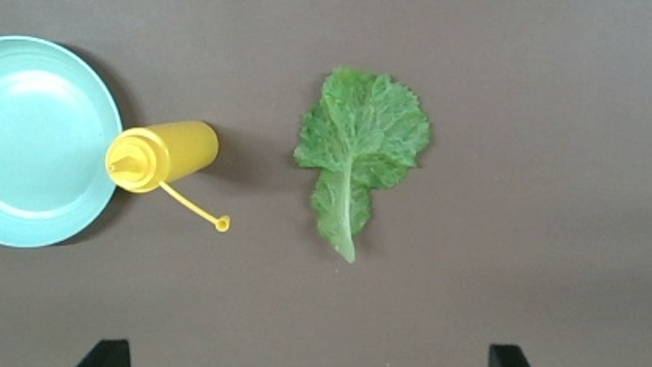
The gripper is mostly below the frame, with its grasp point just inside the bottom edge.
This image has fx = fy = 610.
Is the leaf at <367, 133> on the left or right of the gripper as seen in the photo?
right
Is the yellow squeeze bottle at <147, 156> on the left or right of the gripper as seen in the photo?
left
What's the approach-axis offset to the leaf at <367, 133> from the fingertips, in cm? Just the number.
39.5
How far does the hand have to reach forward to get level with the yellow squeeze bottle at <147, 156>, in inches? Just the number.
10.9
